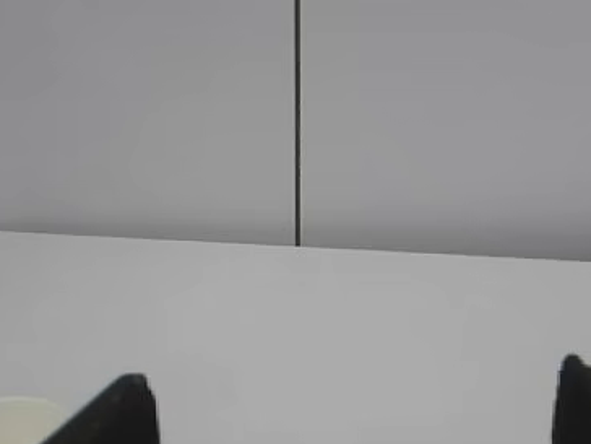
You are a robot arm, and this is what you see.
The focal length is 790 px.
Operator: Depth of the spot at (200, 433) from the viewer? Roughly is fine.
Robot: Approximately 47 centimeters.
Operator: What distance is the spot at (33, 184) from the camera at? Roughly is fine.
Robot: Approximately 69 centimeters.
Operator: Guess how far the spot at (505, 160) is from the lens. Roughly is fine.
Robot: Approximately 64 centimeters.
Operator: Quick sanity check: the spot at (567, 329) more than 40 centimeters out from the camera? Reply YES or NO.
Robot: YES.
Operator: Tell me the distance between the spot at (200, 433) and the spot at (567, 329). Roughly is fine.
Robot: Approximately 27 centimeters.
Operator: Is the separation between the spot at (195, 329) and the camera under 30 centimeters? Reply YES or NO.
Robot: NO.
